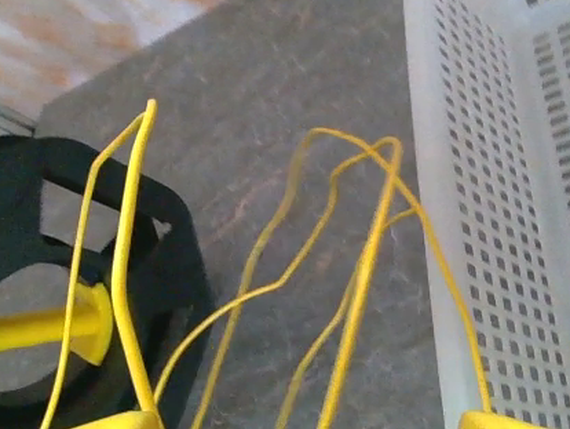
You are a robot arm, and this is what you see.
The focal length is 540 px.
Guess how far the surface at (135,312) is from the lens. -> approximately 39.7 centimetres
Check: the surface at (8,380) nearer than 30 centimetres to camera? -> no
Depth estimate for the surface at (198,31), please. -> approximately 64.6 centimetres
The surface at (181,175) is it farther from camera than the surface at (433,237)? -> yes
What's the camera depth reading for the surface at (87,50)? -> approximately 73.6 centimetres
What distance separates the surface at (32,196) from the camera? -> approximately 33.1 centimetres
what is distance between the surface at (181,175) and the surface at (198,31) -> approximately 19.4 centimetres
